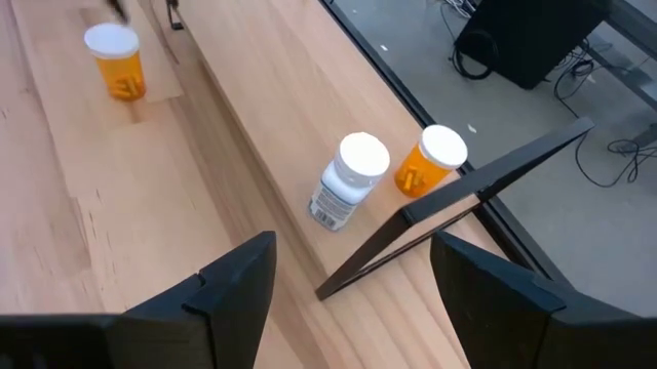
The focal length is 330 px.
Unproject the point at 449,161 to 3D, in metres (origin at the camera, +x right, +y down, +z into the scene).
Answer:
(0.107, -0.021, 0.290)

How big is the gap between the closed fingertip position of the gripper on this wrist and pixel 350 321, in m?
0.227

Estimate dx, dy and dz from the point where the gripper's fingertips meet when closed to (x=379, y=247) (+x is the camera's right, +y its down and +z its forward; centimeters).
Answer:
(2.0, 1.7, 8.3)

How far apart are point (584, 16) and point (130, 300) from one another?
2.259 metres

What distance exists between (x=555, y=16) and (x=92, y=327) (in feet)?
7.543

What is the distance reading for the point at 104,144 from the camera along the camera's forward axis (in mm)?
336

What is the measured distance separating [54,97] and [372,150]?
34.2 cm

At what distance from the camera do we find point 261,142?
1.089ft

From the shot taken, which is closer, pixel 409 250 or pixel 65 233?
pixel 65 233

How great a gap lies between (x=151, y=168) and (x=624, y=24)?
242.1 centimetres

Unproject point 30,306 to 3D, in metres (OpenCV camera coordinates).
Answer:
(-0.226, 0.093, 0.253)

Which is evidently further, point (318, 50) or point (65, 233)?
point (318, 50)

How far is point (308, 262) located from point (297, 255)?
0.013 meters

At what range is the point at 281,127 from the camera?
34.8 cm

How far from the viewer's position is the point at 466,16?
2.421 meters

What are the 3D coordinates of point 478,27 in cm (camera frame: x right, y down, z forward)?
(90.8, -94.3, 196.8)

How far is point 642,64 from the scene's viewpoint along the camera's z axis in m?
2.051

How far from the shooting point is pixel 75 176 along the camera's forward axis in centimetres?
31.2

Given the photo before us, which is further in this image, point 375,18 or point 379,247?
point 375,18

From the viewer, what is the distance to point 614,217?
1738 millimetres

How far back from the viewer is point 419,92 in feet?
6.033

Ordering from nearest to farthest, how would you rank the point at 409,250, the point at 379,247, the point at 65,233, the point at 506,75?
the point at 379,247 → the point at 65,233 → the point at 409,250 → the point at 506,75

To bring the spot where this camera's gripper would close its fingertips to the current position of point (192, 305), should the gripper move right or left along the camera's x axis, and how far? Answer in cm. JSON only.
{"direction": "left", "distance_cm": 3.5}

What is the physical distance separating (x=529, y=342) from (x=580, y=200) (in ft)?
6.955

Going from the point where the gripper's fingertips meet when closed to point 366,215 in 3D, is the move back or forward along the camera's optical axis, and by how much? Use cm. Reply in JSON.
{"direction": "forward", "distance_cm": 21.0}

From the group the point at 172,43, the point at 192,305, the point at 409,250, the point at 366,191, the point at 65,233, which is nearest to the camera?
the point at 192,305

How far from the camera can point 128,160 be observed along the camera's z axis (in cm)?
33.4
